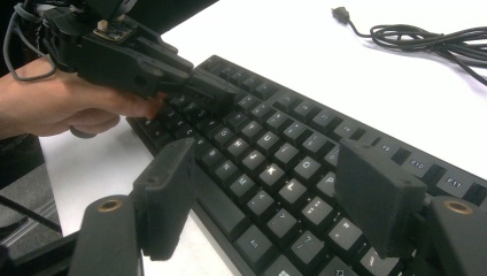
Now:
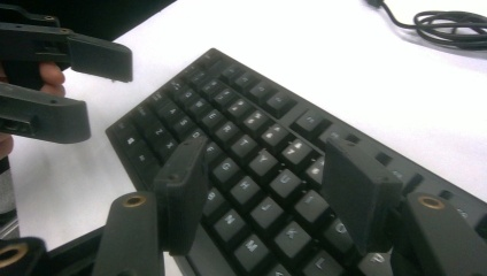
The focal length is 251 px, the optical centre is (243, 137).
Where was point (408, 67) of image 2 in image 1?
[366, 65]
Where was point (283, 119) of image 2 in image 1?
[269, 104]
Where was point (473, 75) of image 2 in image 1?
[413, 68]
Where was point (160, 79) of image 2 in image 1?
hidden
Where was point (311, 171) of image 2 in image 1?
[290, 136]
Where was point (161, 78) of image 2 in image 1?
hidden
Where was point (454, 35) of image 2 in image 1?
[399, 40]
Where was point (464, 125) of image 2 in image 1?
[405, 103]
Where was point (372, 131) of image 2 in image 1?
[339, 112]
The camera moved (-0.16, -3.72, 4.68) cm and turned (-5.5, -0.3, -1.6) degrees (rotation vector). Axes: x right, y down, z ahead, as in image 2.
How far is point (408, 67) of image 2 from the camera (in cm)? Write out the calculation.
In image 1: (366, 65)
Lens distortion: small
Without the rotation = (366, 65) rotated by (5.5, 0.3, 1.6) degrees = (374, 42)
Shift in x = 374 - 408 = -34 px
Pixels from centre = 374 - 243 = 131 px
Depth = (focal length * move right - pixels from centre * move ahead) / shift = (251 * (-0.16) - 131 * 4.68) / (-34) = (-40.16 - 613.08) / (-34) = -653.24 / (-34) = 19.2 cm
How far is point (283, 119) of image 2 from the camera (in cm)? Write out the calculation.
In image 1: (269, 104)
Lens distortion: small
Without the rotation = (269, 104) rotated by (5.5, 0.3, 1.6) degrees = (272, 80)
Shift in y = 80 - 119 = -39 px
Pixels from centre = 80 - 137 = -57 px
Depth = (focal length * move down - pixels from centre * move ahead) / shift = (251 * (-3.72) - (-57) * 4.68) / (-39) = (-933.72 - (-266.76)) / (-39) = -666.96 / (-39) = 17.1 cm
